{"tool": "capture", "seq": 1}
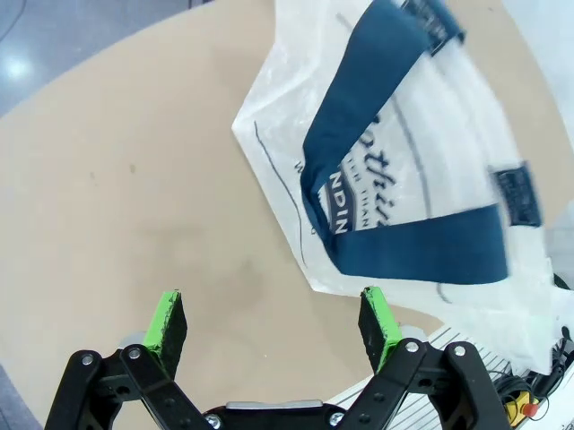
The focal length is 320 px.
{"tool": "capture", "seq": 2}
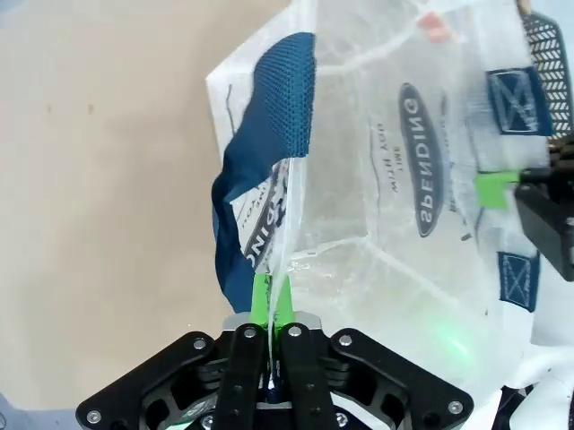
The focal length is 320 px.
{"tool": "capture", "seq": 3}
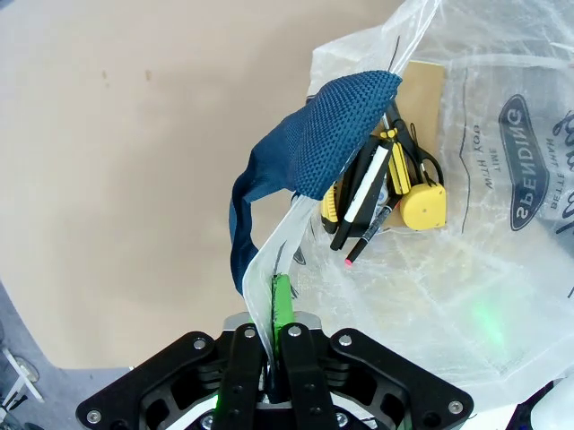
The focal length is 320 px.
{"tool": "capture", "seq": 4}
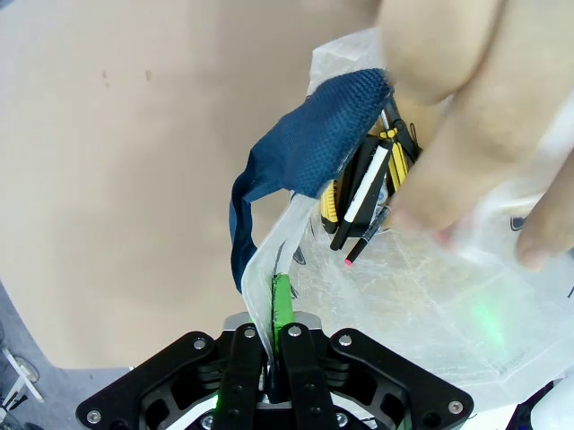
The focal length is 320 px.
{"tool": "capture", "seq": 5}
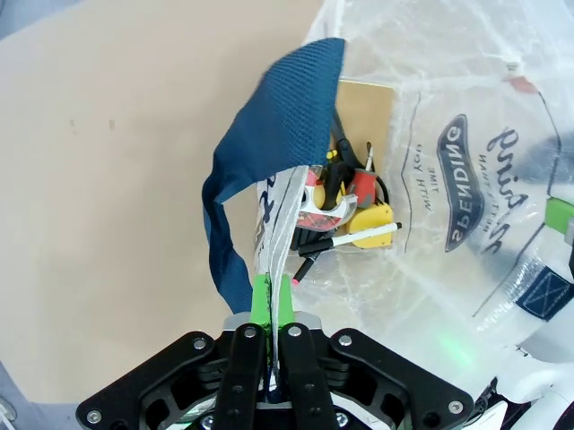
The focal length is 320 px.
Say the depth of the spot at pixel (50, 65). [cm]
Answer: 31.1 cm
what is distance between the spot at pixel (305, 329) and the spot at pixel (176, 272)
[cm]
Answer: 32.8 cm
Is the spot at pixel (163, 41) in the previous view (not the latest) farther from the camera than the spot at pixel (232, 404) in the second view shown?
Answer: Yes
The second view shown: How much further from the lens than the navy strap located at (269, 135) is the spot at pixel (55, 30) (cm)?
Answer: 13.7 cm
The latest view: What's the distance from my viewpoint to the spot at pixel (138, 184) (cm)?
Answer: 36.9 cm
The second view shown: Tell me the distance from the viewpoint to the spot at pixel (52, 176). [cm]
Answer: 31.3 cm
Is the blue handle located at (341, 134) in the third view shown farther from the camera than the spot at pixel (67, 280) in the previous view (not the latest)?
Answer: No
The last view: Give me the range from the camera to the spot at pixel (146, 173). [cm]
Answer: 36.9 cm
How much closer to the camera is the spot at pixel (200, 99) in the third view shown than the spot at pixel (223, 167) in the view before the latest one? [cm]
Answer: 7.6 cm
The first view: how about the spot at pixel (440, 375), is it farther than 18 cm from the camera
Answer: No
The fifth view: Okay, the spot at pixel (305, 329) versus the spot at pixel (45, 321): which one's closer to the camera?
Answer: The spot at pixel (305, 329)
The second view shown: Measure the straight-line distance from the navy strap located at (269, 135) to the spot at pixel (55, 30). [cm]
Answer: 38.9 cm
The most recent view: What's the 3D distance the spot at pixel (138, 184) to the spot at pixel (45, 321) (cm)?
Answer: 26.2 cm
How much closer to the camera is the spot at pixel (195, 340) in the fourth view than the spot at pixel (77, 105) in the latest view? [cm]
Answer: 22.5 cm
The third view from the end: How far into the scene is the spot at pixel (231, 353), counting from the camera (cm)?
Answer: 9.9 cm
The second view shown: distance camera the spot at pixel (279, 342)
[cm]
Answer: 10.9 cm
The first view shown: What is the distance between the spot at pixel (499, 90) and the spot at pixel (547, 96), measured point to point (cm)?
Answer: 18.4 cm
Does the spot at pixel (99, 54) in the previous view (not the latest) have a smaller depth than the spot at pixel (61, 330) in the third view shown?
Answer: Yes
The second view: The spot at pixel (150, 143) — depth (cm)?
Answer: 34.0 cm
